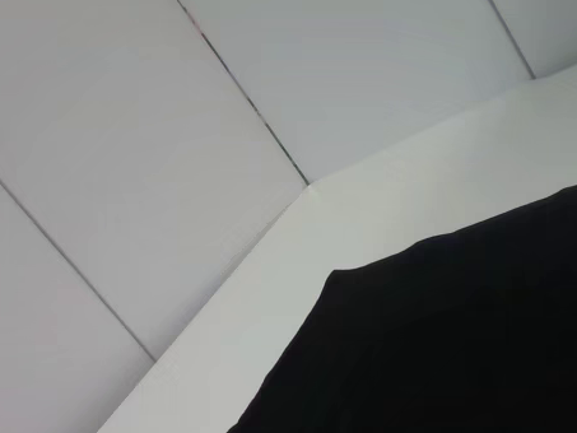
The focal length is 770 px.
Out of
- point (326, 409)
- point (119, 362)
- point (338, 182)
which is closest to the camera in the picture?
point (326, 409)

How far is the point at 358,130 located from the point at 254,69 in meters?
0.174

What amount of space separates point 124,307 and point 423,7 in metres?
0.523

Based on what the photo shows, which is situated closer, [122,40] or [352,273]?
[352,273]

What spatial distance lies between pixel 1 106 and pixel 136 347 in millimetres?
327

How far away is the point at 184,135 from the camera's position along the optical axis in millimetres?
1077

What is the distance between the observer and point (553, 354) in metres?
0.464

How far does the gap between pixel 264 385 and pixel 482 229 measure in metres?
0.237

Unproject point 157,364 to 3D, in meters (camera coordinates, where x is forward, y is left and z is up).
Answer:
(0.937, 0.159, -0.180)

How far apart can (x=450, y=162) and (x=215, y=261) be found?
1.181ft

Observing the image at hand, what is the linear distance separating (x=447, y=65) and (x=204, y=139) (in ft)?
1.147

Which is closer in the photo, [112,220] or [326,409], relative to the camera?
[326,409]

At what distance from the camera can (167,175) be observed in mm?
1047

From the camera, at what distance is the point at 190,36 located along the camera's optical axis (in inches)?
43.74

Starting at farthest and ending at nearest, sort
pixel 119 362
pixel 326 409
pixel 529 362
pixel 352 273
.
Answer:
pixel 119 362
pixel 352 273
pixel 326 409
pixel 529 362

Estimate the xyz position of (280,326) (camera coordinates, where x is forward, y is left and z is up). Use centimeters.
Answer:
(78.4, 0.8, -11.3)

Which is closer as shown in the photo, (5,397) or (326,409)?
(326,409)

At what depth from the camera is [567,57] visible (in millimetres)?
913

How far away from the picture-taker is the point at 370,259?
78.7 centimetres

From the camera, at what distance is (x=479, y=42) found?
95.2 cm

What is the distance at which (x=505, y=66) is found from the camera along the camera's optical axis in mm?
954

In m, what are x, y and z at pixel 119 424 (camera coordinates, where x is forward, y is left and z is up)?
(0.846, 0.185, -0.228)

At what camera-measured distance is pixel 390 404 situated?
529 millimetres
